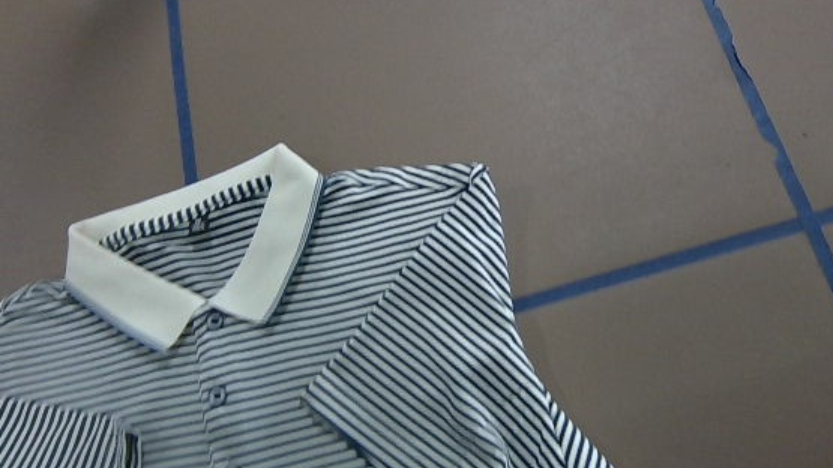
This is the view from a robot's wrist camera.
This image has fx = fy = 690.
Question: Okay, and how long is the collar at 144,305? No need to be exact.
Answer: Maybe 17 cm.

